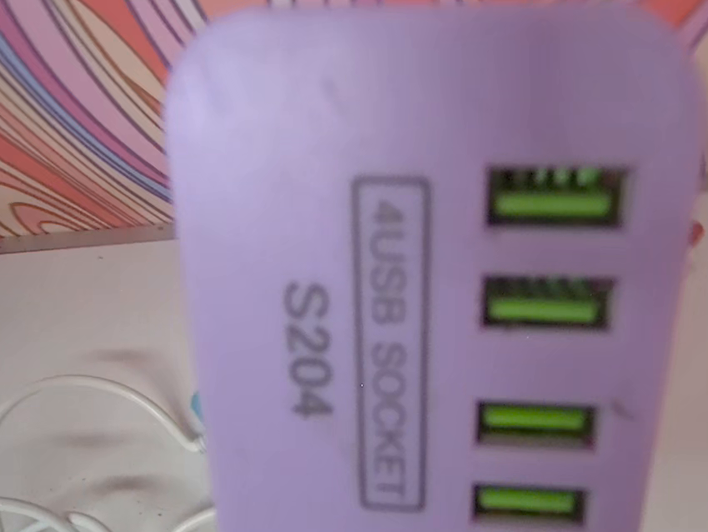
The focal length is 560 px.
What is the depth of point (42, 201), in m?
0.55
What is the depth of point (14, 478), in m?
0.41
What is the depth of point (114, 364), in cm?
45.4
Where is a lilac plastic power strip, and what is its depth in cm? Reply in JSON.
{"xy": [436, 353], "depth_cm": 5.5}
